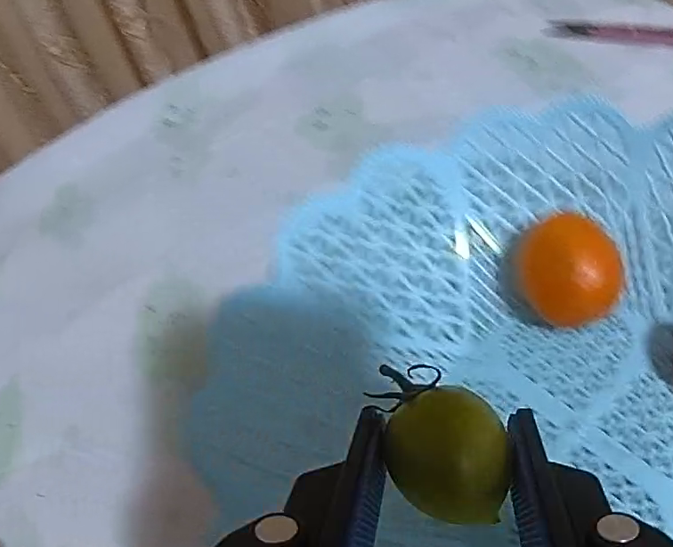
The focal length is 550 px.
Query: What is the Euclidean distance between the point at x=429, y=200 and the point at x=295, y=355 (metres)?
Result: That's roughly 0.08 m.
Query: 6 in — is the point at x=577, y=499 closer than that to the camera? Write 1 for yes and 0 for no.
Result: 1
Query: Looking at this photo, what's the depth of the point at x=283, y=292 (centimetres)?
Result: Somewhere near 18 cm.
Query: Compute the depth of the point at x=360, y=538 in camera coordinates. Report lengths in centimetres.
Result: 8 cm.
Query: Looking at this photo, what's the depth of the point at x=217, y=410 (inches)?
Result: 6 in from the camera.
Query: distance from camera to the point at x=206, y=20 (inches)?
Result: Roughly 27 in from the viewpoint.
